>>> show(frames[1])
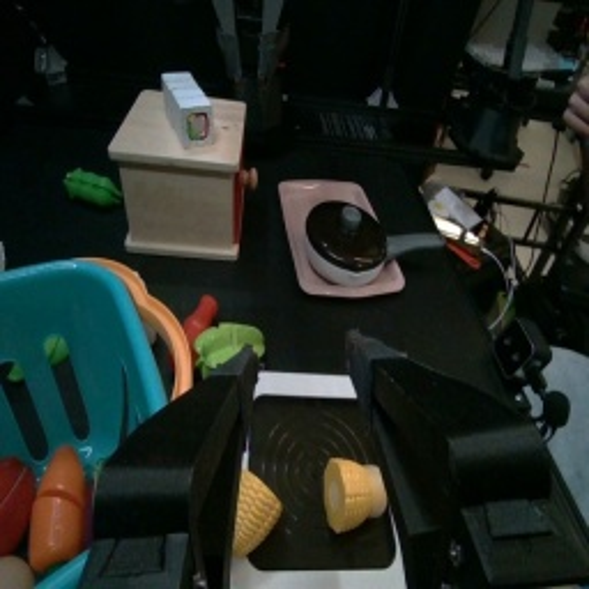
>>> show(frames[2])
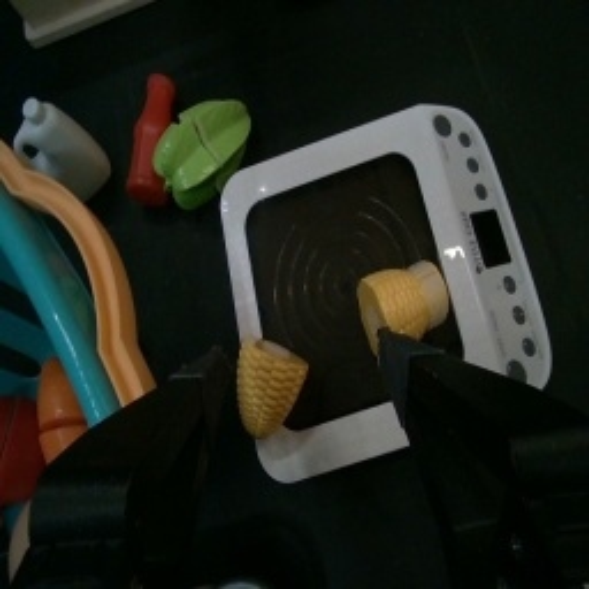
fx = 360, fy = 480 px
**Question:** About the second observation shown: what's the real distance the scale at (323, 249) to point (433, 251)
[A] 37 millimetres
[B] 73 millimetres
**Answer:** B

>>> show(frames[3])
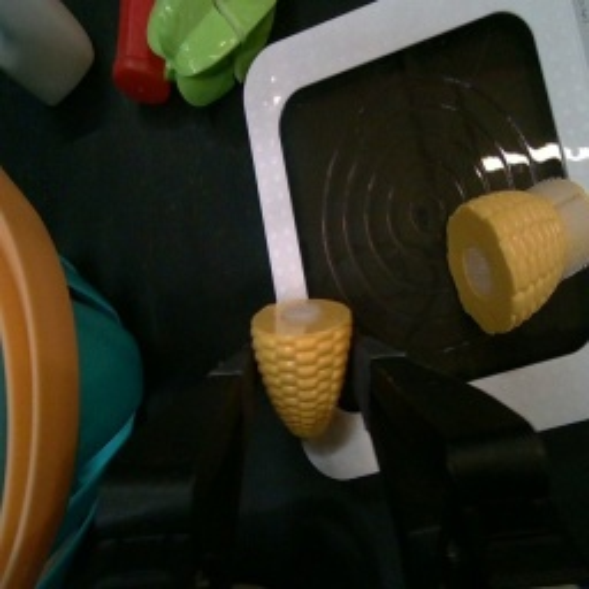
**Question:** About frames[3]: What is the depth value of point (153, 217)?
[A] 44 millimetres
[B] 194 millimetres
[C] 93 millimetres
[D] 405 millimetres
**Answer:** B

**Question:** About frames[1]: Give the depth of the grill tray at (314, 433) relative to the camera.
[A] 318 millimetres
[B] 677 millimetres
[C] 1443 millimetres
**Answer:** A

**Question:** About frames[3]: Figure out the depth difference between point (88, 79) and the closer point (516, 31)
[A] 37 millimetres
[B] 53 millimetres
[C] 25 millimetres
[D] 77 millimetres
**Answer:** A

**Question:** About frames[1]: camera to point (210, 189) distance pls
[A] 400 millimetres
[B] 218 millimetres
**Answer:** A

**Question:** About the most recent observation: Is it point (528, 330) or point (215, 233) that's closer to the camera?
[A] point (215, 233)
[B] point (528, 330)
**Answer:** B

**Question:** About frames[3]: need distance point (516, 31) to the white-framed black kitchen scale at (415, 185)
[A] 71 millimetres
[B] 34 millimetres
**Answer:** A

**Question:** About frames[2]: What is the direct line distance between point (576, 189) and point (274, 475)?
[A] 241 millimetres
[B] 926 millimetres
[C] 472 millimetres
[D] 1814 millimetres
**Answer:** A

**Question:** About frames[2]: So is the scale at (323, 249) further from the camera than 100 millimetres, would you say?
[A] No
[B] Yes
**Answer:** B

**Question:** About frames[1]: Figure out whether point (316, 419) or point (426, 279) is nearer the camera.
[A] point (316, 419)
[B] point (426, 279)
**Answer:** A

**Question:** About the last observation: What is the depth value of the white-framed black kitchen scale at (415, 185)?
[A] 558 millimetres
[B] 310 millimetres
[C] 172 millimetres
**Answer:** C

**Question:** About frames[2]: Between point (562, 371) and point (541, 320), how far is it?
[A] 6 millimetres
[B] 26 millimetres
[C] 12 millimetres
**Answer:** B

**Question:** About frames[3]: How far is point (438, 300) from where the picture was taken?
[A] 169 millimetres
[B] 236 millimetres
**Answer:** A

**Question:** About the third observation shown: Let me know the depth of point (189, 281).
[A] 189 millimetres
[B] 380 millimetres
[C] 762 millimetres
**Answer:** A

